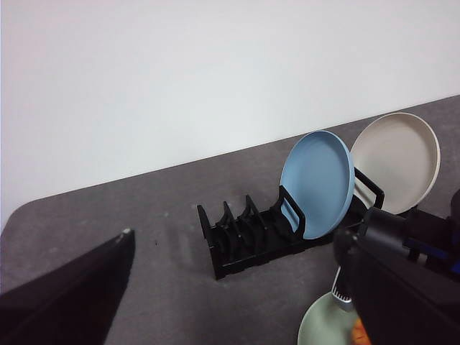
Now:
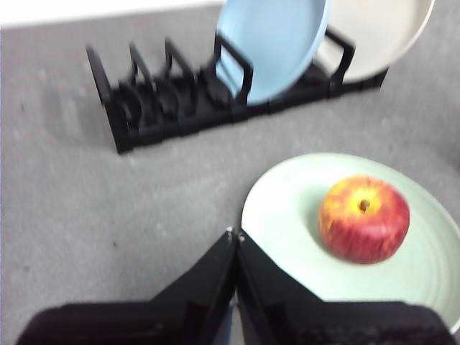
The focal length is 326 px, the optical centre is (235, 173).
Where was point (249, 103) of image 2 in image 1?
[304, 238]
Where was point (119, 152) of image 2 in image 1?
[217, 278]
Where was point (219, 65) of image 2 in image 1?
[283, 206]
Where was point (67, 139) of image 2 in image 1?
[184, 267]
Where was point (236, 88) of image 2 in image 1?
[296, 225]
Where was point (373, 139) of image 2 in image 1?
hidden
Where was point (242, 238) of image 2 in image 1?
on the gripper
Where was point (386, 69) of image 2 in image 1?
[415, 206]
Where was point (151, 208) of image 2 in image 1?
[238, 323]
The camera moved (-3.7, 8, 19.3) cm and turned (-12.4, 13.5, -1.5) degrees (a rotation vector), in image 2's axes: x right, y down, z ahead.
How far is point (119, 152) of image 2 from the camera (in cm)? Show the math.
In image 1: (217, 278)
Lens distortion: small
Corrected for the turn = (217, 278) rotated by (12.4, -13.5, 1.5) degrees = (138, 205)
Disparity in y = 205 - 152 = 53 px
Pixels from centre = 205 - 173 = 32 px
Depth = (focal length * move down - pixels from centre * move ahead) / disparity = (326 * 8 - 32 * 19.3) / 53 = (2608 - 617.6) / 53 = 1990.4 / 53 = 37.6 cm
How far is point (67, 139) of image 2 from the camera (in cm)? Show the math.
In image 1: (184, 267)
Lens distortion: small
Corrected for the turn = (184, 267) rotated by (12.4, -13.5, 1.5) degrees = (102, 195)
Disparity in y = 195 - 139 = 56 px
Pixels from centre = 195 - 173 = 22 px
Depth = (focal length * move down - pixels from centre * move ahead) / disparity = (326 * 8 - 22 * 19.3) / 56 = (2608 - 424.6) / 56 = 2183.4 / 56 = 39.0 cm
